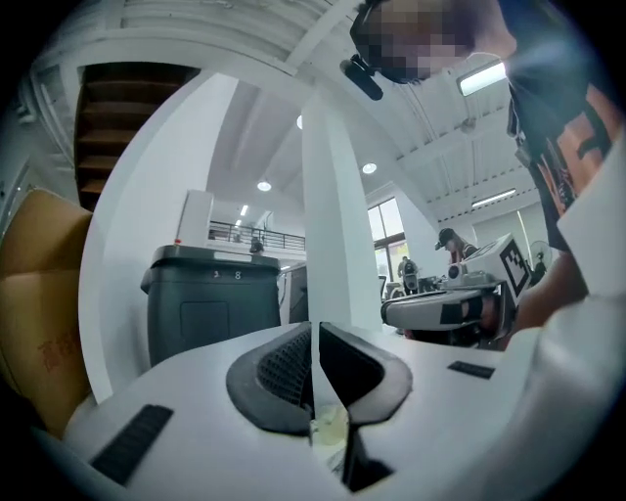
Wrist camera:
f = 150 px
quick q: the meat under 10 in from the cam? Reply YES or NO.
can't see any meat

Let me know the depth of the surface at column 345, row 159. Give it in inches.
26.2 in

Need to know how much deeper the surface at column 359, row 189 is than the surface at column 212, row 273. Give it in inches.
8.6 in

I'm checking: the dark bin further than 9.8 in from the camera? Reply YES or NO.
YES

